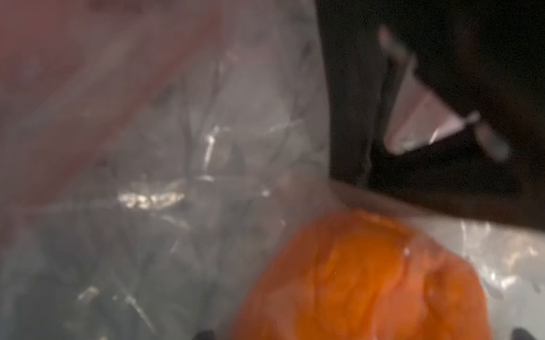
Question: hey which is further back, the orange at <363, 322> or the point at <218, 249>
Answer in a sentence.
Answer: My answer is the point at <218, 249>.

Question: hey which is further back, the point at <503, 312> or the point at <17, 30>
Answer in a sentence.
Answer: My answer is the point at <17, 30>.

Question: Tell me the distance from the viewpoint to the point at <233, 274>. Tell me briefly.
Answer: Estimated at 12.5 centimetres.

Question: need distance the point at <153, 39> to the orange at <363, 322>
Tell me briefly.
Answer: About 11.3 centimetres.

